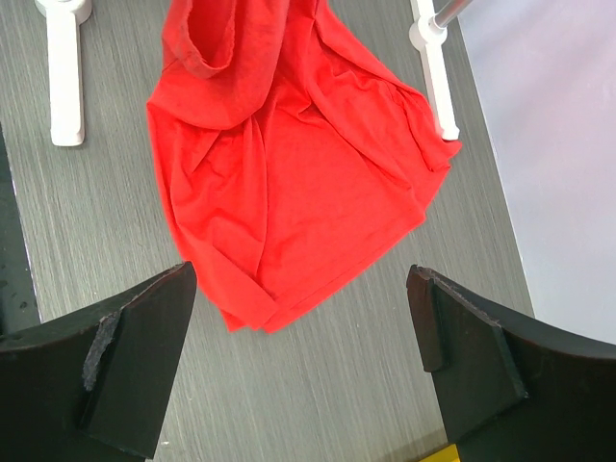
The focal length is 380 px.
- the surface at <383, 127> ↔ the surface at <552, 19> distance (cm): 27.3
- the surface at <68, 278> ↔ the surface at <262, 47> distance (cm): 34.1
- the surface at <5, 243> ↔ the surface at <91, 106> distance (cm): 18.6
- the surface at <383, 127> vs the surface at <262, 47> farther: surface at <383, 127>
